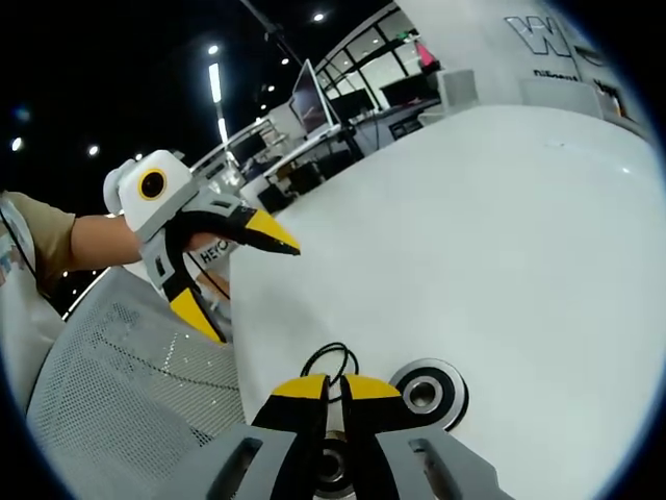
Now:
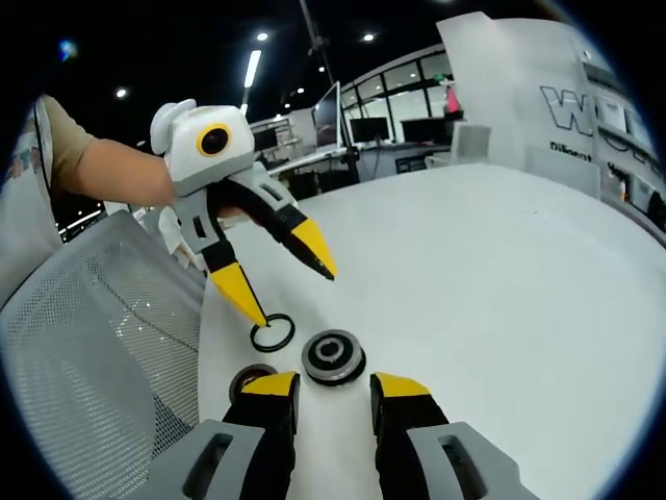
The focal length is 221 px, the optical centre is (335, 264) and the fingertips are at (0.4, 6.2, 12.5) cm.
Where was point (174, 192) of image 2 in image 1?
[139, 240]
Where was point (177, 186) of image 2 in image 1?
[139, 235]
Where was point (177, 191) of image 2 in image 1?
[141, 238]
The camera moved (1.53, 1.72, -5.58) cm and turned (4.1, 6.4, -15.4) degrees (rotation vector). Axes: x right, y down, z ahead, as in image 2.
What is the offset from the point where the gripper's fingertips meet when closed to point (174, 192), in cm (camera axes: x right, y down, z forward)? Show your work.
Match in image 1: (139, 240)
Lens distortion: large, but it has little effect on this depth
Corrected for the turn = (139, 240) rotated by (-4.1, -6.4, 15.4) degrees = (107, 194)
Shift in x = 107 - 174 = -67 px
Pixels from centre = 107 - 335 = -228 px
Depth = (focal length × move right - pixels from centre × move ahead) / shift = (221 × 1.53 - (-228) × (-5.58)) / (-67) = (338.13 - 1272.24) / (-67) = -934.11 / (-67) = 13.9 cm
Right of the camera ≈ -13.3 cm
Down from the camera ≈ -6.0 cm
From the fingertips = (right, down, depth) - fingertips = (-13.3, -6.0, 13.9) - (0.4, 6.2, 12.5) = (-13.7, -12.2, 1.4) cm
Is that point where the fingertips would close? no
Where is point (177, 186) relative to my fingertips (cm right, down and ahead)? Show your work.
Match in image 1: (139, 235)
Lens distortion: large, but it has little effect on this depth
Corrected for the turn = (139, 235) rotated by (-4.1, -6.4, 15.4) degrees = (109, 189)
Shift in x = 109 - 177 = -68 px
Pixels from centre = 109 - 335 = -226 px
Depth = (focal length × move right - pixels from centre × move ahead) / shift = (221 × 1.53 - (-226) × (-5.58)) / (-68) = (338.13 - 1261.08) / (-68) = -922.95 / (-68) = 13.6 cm
Right of the camera ≈ -12.7 cm
Down from the camera ≈ -6.2 cm
From the fingertips = (right, down, depth) - fingertips = (-12.7, -6.2, 13.6) - (0.4, 6.2, 12.5) = (-13.1, -12.4, 1.1) cm
Is that point where the fingertips would close? no
